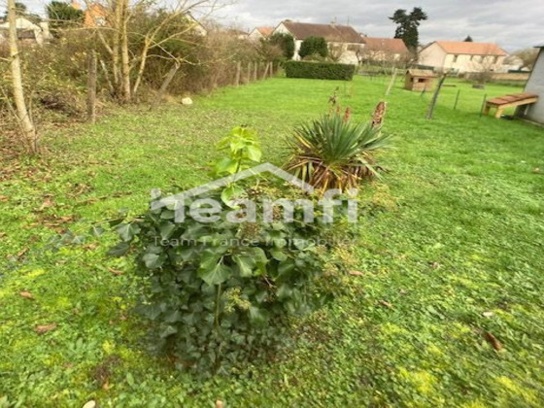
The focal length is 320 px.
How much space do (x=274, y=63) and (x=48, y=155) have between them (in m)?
22.6

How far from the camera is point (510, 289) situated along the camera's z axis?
2987 millimetres

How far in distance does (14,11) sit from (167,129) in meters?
3.54

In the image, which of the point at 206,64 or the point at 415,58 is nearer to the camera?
the point at 206,64

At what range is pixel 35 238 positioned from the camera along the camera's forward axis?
2.94 metres

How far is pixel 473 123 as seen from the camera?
33.8 feet

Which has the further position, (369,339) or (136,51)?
(136,51)

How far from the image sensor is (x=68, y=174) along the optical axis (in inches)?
170

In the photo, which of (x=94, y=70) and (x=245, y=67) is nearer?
(x=94, y=70)

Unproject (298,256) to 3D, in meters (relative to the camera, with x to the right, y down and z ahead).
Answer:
(0.12, 0.25, 1.50)

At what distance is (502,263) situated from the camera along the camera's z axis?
3.37 meters

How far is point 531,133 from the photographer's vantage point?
31.8 ft

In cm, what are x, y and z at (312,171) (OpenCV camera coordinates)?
(54, -45, 445)

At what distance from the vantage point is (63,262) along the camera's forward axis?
8.79ft

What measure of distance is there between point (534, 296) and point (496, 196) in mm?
2569

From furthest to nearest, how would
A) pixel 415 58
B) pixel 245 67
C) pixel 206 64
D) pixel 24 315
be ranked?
pixel 415 58 → pixel 245 67 → pixel 206 64 → pixel 24 315

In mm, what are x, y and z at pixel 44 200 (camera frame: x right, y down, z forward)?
(-2659, -40, 3590)

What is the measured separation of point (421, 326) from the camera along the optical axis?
2.45 metres

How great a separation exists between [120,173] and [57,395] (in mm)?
3419

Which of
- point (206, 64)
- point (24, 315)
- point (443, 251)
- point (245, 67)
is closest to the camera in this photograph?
point (24, 315)

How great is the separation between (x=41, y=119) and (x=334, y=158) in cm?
620

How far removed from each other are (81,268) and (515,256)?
167 inches

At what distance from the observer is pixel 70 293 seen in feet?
7.74
